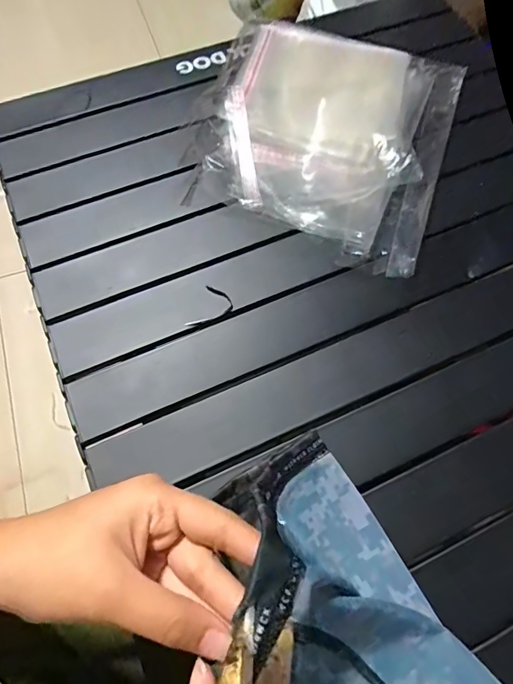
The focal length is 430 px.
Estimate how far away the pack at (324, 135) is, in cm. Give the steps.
Opposite edges: (192, 112), (438, 176)
Physical size ≈ 26.9 cm
Size in the image = √((438 − 192)² + (176 − 112)²) = 254 px
Depth = focal length × physical size ÷ size in the image = 430 × 26.9 ÷ 254 = 45.5 cm
